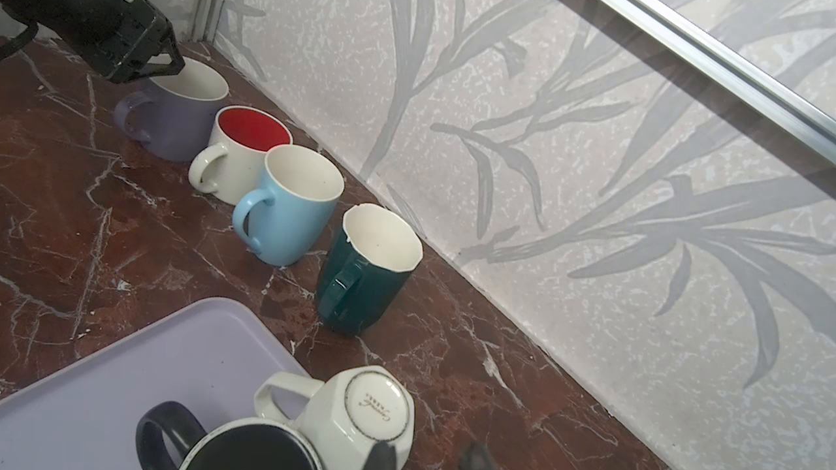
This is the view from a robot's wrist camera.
> If this image were spun half a turn, would the gripper appear left of the teal mug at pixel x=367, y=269?
yes
> Which of left or right would make the claim 'the teal mug isn't on the gripper's ___' a lie, judging by the camera view?
left
